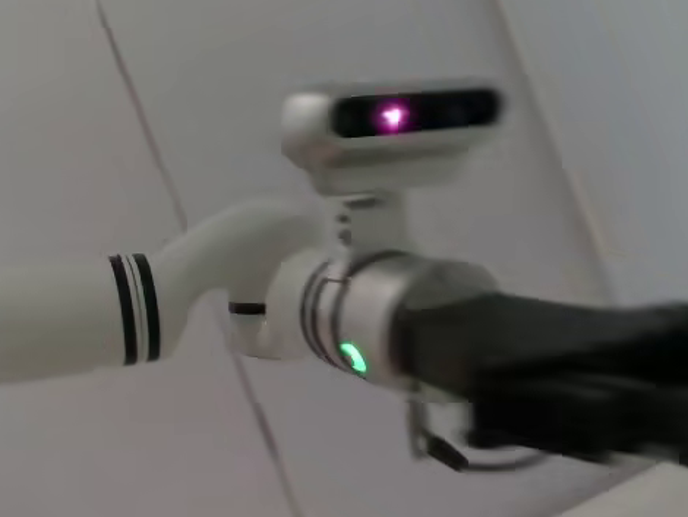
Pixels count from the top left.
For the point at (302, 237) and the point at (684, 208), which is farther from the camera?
The point at (684, 208)
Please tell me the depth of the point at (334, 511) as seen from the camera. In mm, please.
812 millimeters
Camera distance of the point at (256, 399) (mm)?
805 millimeters
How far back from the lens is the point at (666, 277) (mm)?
822 millimeters
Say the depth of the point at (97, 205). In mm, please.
784 millimeters
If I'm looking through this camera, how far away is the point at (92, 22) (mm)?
796 millimeters
